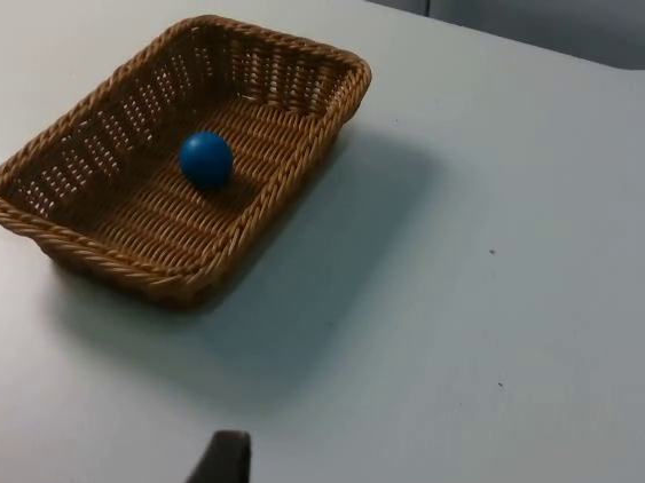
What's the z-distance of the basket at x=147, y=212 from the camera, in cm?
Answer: The depth of the basket at x=147, y=212 is 56.1 cm.
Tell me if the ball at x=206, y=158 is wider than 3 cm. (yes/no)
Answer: Yes
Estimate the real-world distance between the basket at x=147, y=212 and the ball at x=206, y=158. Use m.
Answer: A straight line from the basket at x=147, y=212 to the ball at x=206, y=158 would be 0.065 m long.
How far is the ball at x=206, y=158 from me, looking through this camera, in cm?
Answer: The depth of the ball at x=206, y=158 is 54.9 cm.
